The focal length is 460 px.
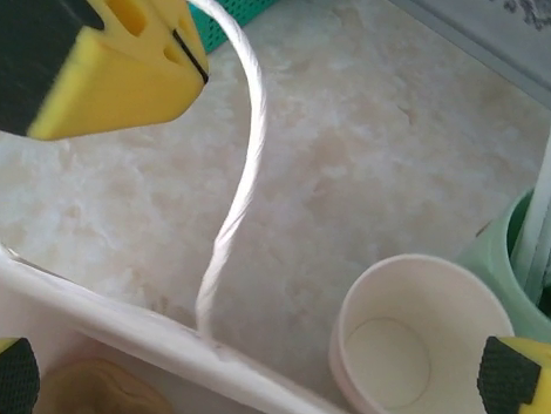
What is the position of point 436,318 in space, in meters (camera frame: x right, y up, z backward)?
(0.102, -0.071, -0.299)

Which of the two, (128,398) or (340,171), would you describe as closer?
(128,398)

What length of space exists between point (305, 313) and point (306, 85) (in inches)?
9.76

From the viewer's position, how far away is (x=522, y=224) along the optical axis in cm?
28.7

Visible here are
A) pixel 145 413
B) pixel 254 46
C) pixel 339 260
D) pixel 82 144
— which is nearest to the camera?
pixel 145 413

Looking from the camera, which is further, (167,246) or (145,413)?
(167,246)

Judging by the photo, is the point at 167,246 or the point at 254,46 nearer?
the point at 167,246

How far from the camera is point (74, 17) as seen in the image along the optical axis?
7.9cm

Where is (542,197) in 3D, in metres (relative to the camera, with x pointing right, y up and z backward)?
(0.153, 0.006, -0.268)

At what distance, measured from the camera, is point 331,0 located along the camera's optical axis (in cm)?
55.9

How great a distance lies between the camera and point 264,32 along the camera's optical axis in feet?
1.77

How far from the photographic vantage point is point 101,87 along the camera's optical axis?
0.09m

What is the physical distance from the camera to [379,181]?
452 millimetres

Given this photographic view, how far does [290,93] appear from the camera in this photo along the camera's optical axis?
500 mm

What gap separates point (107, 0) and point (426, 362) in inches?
12.50

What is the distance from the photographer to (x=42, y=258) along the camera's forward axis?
1.388 ft

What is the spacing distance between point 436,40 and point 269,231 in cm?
30.3

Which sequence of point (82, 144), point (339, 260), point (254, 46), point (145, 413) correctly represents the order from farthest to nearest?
point (254, 46)
point (82, 144)
point (339, 260)
point (145, 413)

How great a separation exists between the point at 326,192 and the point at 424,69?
0.627 ft

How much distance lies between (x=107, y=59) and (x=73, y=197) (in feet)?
1.31

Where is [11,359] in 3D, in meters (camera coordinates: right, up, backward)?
(-0.049, -0.028, -0.084)

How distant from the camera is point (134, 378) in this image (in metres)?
0.35

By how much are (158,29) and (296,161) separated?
0.36 meters
